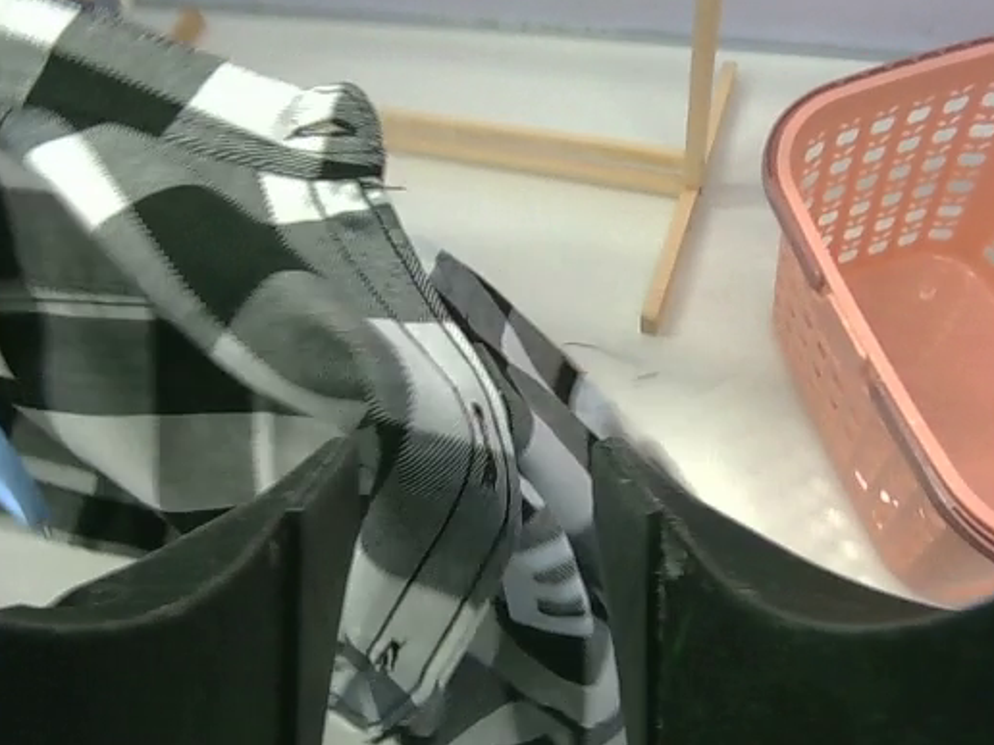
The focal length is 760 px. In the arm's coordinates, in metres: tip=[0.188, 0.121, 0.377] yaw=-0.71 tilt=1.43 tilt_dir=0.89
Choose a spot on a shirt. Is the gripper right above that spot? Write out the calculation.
Shirt: at (201, 285)
Where the gripper would land: (592, 698)
Gap right in the picture ≈ -0.050 m
Gap up in the picture ≈ 0.029 m
Picture right, in the arm's axes = (cos(yaw), sin(yaw)) = (cos(-0.71), sin(-0.71)) = (0.758, -0.652)
Picture up, in the arm's axes = (-sin(yaw), cos(yaw)) = (0.652, 0.758)
Move = gap right · picture right + gap up · picture up = -0.050 · (0.758, -0.652) + 0.029 · (0.652, 0.758) = (-0.019, 0.055) m
Target = tip + move = (0.188, 0.121) + (-0.019, 0.055) = (0.169, 0.176) m
Distance to move = √((-0.019)² + 0.055²) = 0.058 m
Lined up (within 0.02 m)? 0.058 ≥ 0.02, so no
